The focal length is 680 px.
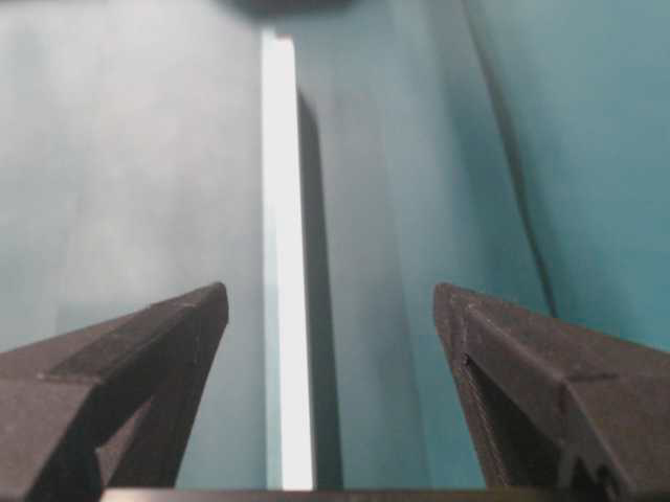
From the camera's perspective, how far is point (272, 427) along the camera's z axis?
40.5 centimetres

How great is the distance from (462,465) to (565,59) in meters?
0.36

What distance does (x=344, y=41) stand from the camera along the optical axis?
60.2cm

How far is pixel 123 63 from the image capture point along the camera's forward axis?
0.60 metres

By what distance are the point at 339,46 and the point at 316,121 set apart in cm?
9.5

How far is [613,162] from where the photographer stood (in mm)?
504

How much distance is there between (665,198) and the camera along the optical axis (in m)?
0.48

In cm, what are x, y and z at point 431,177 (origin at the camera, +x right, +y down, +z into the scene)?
(7.5, -6.2, 50.3)

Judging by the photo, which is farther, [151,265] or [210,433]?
[151,265]

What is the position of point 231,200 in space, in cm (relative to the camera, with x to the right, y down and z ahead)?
(-7.3, -4.5, 50.6)

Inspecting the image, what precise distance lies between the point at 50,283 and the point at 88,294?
1.19 inches

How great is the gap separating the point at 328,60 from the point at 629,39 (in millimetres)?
258

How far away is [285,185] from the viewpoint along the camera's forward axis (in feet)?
1.60

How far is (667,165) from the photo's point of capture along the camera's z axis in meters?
0.50

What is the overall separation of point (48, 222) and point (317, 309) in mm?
217

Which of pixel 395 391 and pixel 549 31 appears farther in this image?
pixel 549 31

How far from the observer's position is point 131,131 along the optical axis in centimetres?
55.4

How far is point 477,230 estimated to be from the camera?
1.550 feet

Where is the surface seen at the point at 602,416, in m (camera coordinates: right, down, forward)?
(0.032, 0.018, 0.080)

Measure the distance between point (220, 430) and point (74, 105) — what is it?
0.33 meters

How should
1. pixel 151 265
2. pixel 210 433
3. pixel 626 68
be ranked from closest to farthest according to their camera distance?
pixel 210 433
pixel 151 265
pixel 626 68

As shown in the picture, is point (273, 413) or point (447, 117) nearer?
point (273, 413)

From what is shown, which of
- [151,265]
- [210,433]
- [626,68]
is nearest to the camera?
[210,433]
